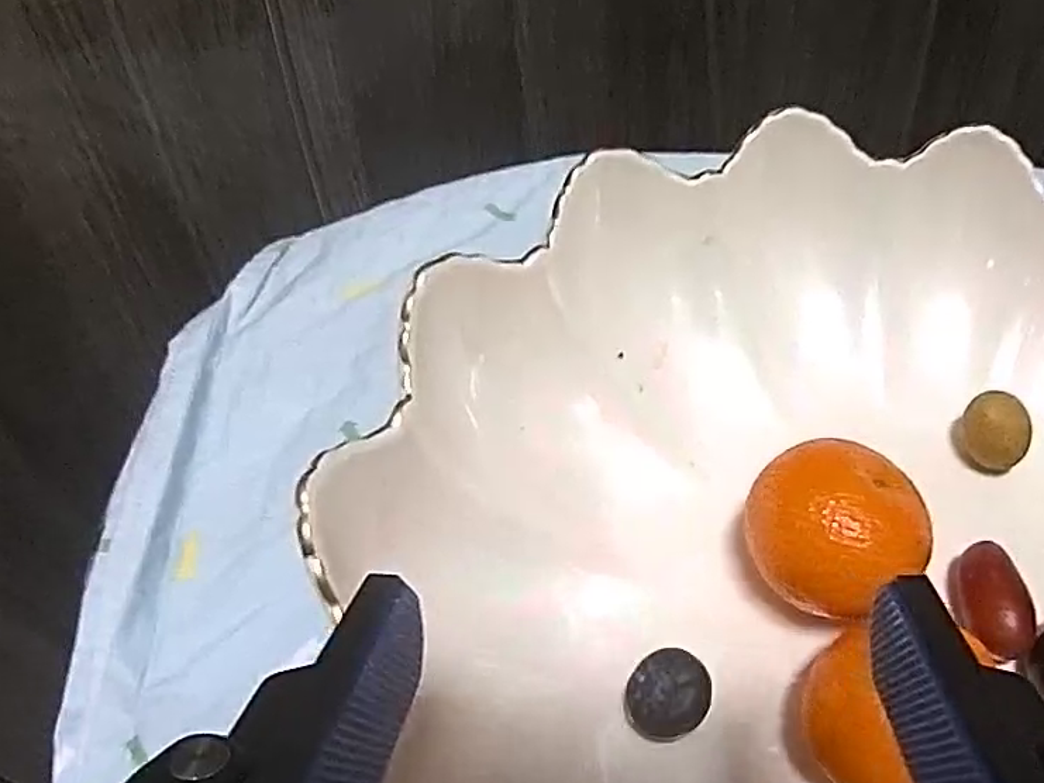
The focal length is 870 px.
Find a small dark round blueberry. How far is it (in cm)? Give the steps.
Location: (667, 693)
Opposite edges: (624, 695), (712, 695)
Size in pixels = 712 − 624 = 88 px
Actual size ≈ 2.1 cm
Distance from the camera = focal length × actual size / size in pixels = 870 × 2.1 / 88 = 20.8 cm
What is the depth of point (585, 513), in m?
0.223
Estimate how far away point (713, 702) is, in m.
0.200
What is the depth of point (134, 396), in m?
0.360
